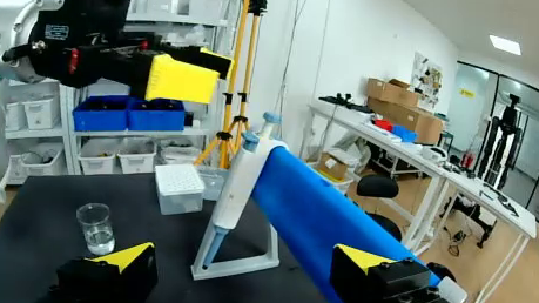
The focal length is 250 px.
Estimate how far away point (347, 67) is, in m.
2.766
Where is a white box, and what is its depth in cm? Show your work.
Location: (179, 182)
Edges: (157, 190), (203, 187)
Size in pixels = sqrt((203 - 157)**2 + (190 - 187)**2) = 46 px
Actual size ~ 10.6 cm
Distance from the camera = focal length * actual size / size in pixels = 250 * 10.6 / 46 = 57.6 cm
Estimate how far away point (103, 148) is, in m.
1.888
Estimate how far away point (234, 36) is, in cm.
164.9
